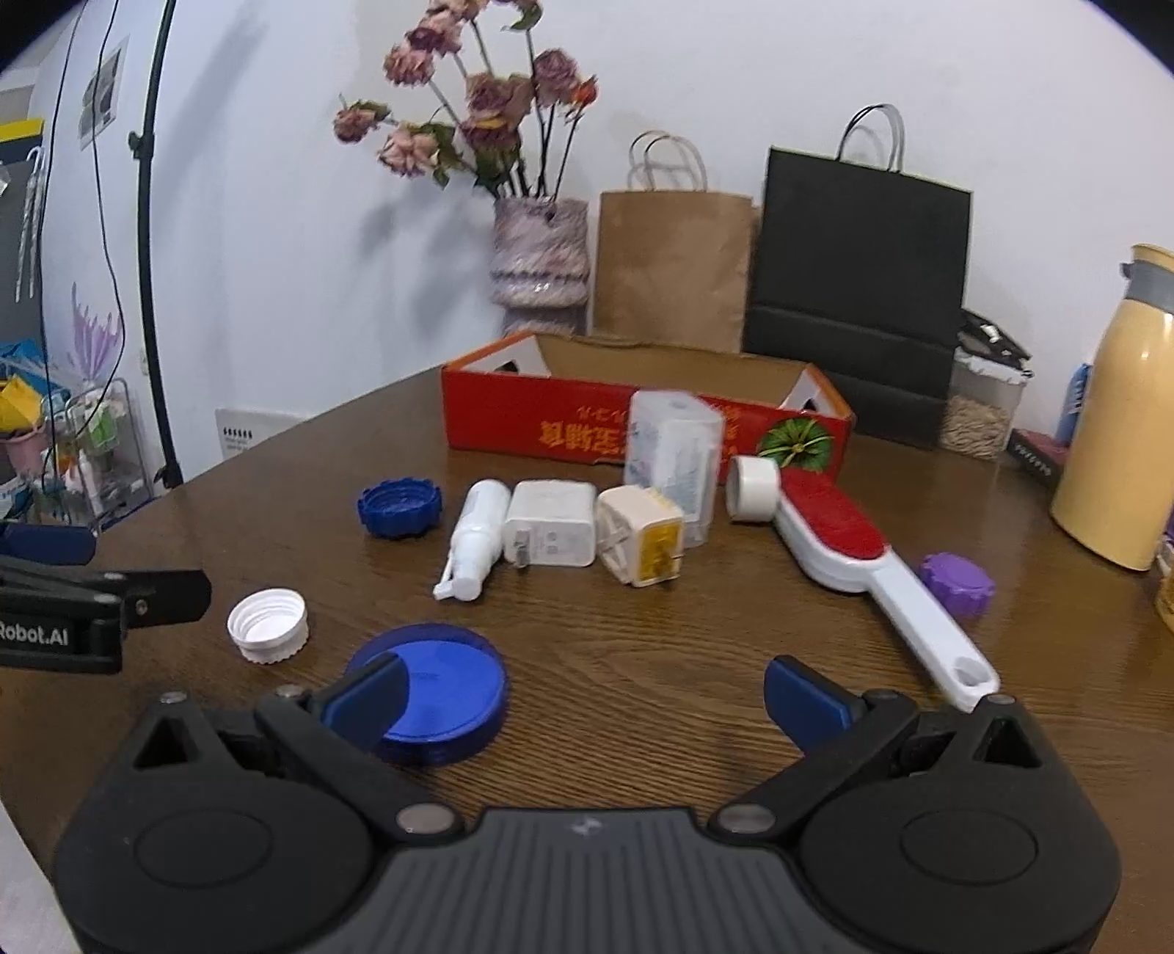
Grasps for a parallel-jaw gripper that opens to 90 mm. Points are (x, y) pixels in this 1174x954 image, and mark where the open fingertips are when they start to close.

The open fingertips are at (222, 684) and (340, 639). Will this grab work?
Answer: No

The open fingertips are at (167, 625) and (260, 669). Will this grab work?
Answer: No

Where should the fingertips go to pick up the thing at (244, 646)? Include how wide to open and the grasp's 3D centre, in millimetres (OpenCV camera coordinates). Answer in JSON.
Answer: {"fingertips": [[216, 655], [328, 615]], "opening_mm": 63, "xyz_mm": [-154, 51, 229]}

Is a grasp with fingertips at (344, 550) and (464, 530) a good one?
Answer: No

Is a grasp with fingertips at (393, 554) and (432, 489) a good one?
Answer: Yes

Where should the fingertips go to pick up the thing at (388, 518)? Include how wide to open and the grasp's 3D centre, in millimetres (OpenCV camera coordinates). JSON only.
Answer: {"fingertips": [[346, 525], [457, 510]], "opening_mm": 74, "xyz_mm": [-120, -8, 336]}

